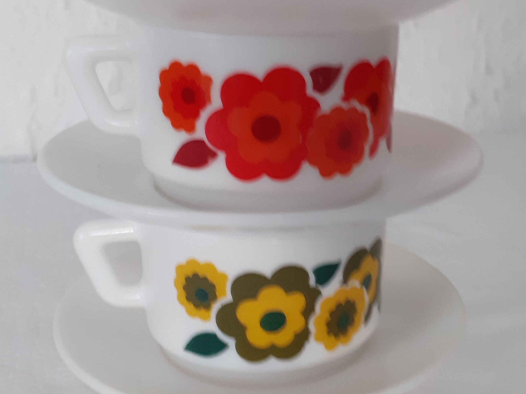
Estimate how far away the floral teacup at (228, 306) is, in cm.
25.9
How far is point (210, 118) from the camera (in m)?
0.21
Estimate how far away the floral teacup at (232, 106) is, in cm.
24.2
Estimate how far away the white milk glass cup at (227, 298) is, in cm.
25.9
